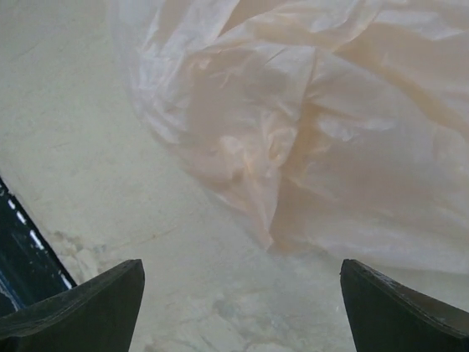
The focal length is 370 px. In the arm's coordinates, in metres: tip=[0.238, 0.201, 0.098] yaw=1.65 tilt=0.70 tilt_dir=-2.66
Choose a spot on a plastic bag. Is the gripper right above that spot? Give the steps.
Plastic bag: at (464, 127)
Spot straight below the gripper: (286, 223)
Gap right in the picture ≈ 0.095 m
Gap up in the picture ≈ 0.059 m
Picture right, in the arm's axes = (cos(yaw), sin(yaw)) = (cos(1.65), sin(1.65)) = (-0.079, 0.997)
Picture up, in the arm's axes = (-sin(yaw), cos(yaw)) = (-0.997, -0.079)
Move = gap right * picture right + gap up * picture up = 0.095 * (-0.079, 0.997) + 0.059 * (-0.997, -0.079) = (-0.066, 0.090) m
New position = tip + move = (0.238, 0.201) + (-0.066, 0.090) = (0.172, 0.291) m
Length of the move = sqrt((-0.066)^2 + 0.090^2) = 0.112 m
Lined up (within 0.02 m)? 0.112 >= 0.02, so no
